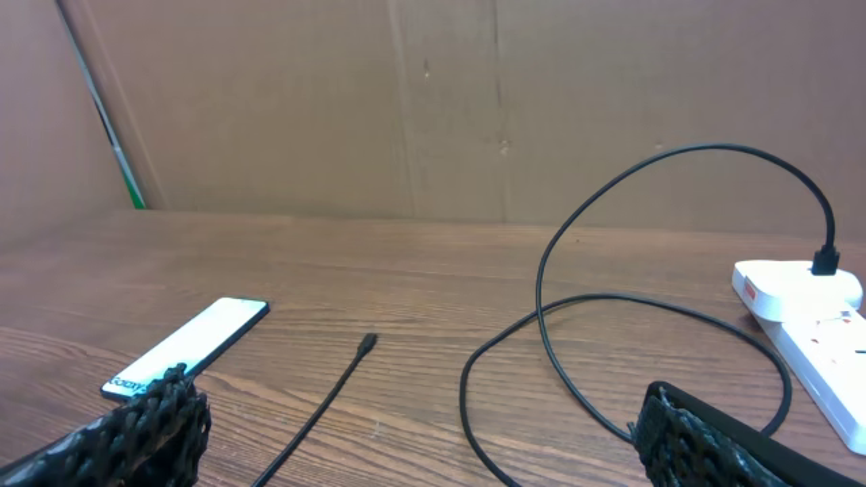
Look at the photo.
Q1. Using the white adapter as the anchor, say whether the phone is right or left of it in the image.
A1. Left

Q2. Is 19 inches forward too short, in the sense that the gripper's fingertips would stop short of the phone? Return a boolean.
A2. False

